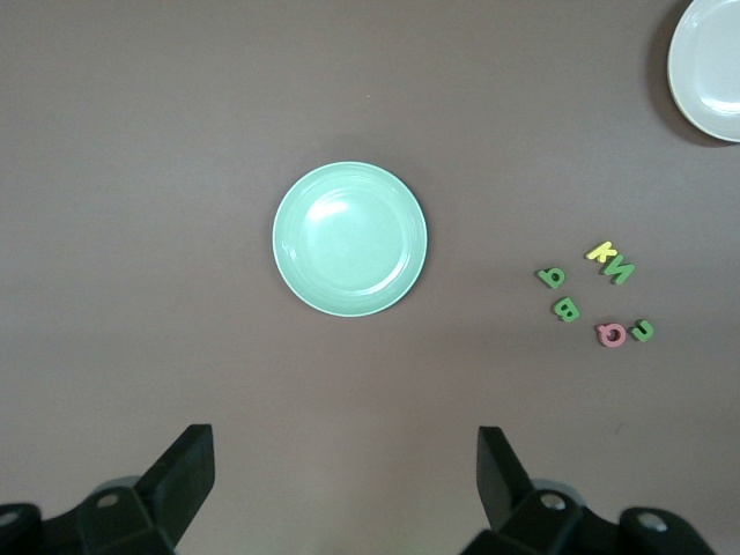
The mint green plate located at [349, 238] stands 2.0 cm high.
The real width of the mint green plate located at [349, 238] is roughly 19.8 cm.
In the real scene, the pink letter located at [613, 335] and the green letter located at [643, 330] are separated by 3.9 cm, point to point.
